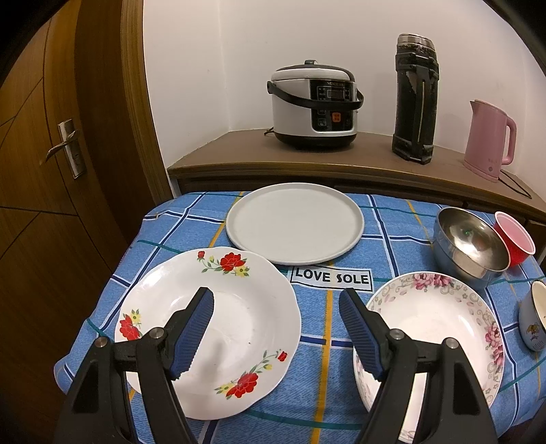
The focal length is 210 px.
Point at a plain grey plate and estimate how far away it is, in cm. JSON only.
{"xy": [295, 227], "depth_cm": 29.4}
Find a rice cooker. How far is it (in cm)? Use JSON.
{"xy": [314, 106], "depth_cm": 36.1}
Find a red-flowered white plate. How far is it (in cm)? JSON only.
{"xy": [239, 314], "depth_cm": 18.9}
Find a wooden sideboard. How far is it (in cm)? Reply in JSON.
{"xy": [341, 161], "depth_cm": 38.4}
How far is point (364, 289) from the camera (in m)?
0.205
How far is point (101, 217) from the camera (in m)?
0.425
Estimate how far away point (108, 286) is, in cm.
21.4
